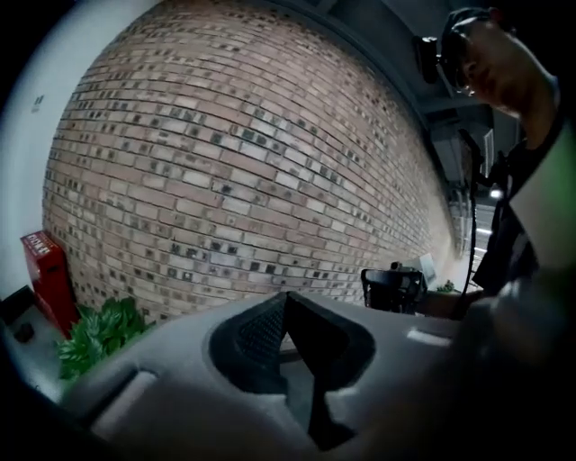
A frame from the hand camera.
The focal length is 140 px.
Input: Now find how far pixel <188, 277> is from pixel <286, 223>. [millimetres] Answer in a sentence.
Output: The segment joining pixel <286, 223> and pixel <188, 277> has a length of 520 mm.
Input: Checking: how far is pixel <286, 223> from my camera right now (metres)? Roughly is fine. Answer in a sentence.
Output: In this image, the depth of pixel <286, 223> is roughly 0.64 m.
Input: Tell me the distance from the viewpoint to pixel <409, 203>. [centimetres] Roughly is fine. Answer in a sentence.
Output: The distance between the lens and pixel <409, 203> is 106 cm.
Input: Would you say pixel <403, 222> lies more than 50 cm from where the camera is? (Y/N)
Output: Y
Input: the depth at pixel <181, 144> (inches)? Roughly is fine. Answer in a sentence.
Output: Looking through the camera, pixel <181, 144> is about 16 in away.
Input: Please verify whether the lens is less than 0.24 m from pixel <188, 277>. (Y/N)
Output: N
